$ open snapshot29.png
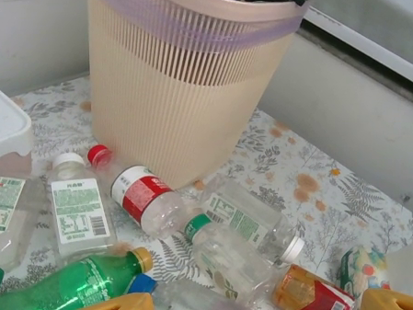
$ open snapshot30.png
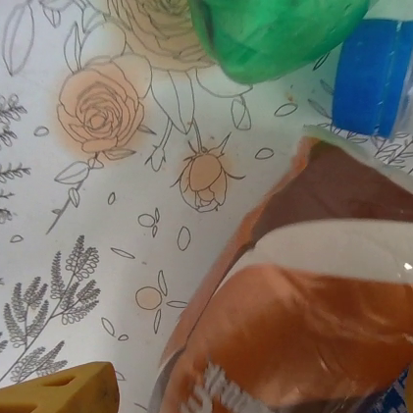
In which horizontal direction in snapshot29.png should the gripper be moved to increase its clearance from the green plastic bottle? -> right
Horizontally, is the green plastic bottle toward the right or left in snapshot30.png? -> right
